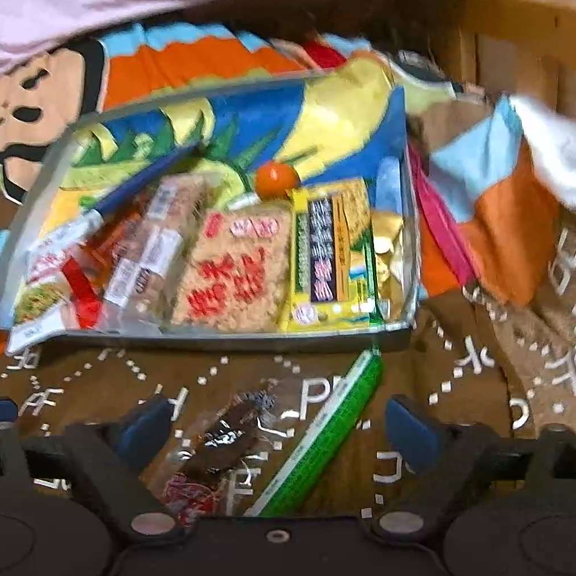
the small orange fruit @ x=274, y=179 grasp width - 0.032 metres
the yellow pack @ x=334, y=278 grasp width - 0.051 metres
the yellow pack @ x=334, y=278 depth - 0.246 metres
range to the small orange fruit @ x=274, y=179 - 0.297 metres
